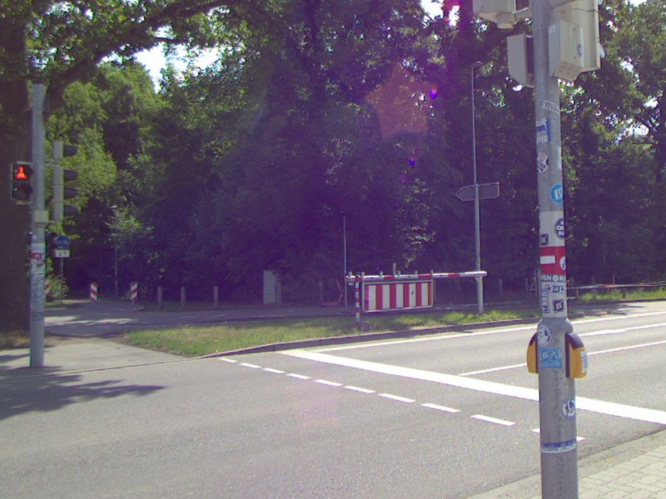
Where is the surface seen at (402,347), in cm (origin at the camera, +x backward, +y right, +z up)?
(-1119, 117, -155)

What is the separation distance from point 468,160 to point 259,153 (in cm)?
1256

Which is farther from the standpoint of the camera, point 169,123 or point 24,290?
point 169,123

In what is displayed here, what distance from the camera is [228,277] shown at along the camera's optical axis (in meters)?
32.7

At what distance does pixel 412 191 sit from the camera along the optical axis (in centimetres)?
2901

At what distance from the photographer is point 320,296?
86.0 feet

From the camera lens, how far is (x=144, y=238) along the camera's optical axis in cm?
4021

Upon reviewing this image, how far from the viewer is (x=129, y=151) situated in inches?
2049

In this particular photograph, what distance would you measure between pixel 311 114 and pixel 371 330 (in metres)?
12.8

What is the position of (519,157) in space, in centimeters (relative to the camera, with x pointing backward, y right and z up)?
(-3059, 866, 409)

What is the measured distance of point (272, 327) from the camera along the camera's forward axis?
1359 centimetres

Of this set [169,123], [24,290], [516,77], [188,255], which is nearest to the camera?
[516,77]

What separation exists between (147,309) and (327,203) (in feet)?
28.1

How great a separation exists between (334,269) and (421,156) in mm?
6170

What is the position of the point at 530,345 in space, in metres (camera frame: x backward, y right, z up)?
(-11.30, 3.36, -1.58)

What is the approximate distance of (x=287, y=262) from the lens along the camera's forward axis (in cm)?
2917

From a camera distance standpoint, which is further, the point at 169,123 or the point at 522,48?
the point at 169,123

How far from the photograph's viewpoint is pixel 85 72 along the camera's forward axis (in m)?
14.4

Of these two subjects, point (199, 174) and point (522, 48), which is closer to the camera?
point (522, 48)

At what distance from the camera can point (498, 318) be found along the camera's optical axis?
15.9 m

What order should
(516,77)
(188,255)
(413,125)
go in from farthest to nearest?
(188,255) > (413,125) > (516,77)

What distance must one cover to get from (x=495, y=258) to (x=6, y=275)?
2230 cm

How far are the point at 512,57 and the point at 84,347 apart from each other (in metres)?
10.9
